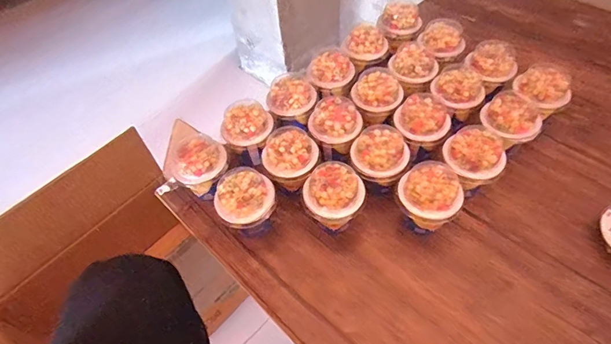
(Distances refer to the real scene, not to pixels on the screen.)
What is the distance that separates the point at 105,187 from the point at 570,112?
81.5 centimetres

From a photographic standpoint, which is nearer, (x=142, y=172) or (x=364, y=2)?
(x=142, y=172)

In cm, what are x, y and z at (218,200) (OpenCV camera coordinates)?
(-9.8, 3.2, 44.3)

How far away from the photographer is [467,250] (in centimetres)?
45.7

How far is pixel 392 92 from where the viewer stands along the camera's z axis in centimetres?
51.9

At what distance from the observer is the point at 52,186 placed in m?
0.69

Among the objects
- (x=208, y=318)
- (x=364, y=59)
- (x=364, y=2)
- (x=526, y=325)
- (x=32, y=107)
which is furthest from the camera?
(x=32, y=107)

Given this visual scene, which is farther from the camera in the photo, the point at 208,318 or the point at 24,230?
the point at 208,318

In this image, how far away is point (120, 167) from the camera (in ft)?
2.55

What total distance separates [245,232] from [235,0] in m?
0.97

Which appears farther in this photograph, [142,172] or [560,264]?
[142,172]

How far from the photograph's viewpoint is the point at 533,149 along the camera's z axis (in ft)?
1.73

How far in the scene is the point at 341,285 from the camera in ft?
1.46

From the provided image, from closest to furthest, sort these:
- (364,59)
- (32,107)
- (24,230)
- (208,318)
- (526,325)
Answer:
(526,325) → (364,59) → (24,230) → (208,318) → (32,107)

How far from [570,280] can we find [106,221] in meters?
0.79

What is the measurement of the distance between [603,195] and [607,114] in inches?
6.08

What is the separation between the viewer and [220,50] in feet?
4.97

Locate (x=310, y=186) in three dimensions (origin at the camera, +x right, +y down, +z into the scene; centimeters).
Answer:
(0.6, 1.7, 44.8)

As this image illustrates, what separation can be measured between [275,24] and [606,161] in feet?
2.85

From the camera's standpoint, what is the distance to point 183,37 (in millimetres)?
1527

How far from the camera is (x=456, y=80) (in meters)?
0.52

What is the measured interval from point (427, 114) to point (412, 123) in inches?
0.83

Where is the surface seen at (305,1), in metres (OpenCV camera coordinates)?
(-0.001, -0.491, 1.127)
